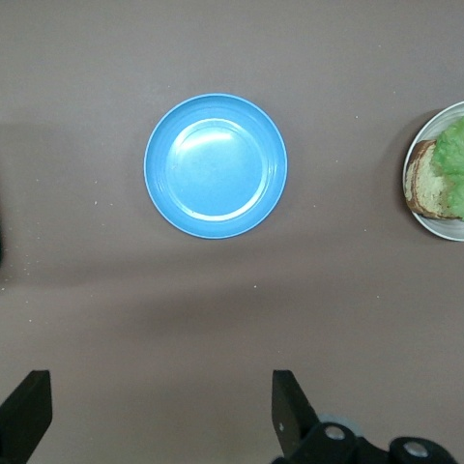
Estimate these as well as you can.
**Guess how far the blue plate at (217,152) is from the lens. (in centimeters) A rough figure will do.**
53 cm

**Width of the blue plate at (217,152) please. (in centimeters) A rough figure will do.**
20 cm

